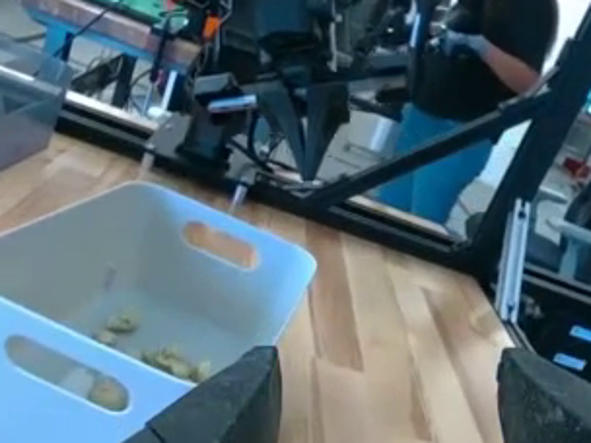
In camera coordinates, the surface at (x=8, y=292) has a depth of 0.34 meters.
The scene depth at the surface at (x=0, y=393) is 0.27 meters.
In camera coordinates, the surface at (x=117, y=119) has a depth of 0.77 meters.
The image puts the surface at (x=238, y=428) at a depth of 0.07 meters.
The surface at (x=514, y=166) lies at roughly 0.74 meters from the camera.
The surface at (x=502, y=294) has a depth from the camera of 0.70 meters.
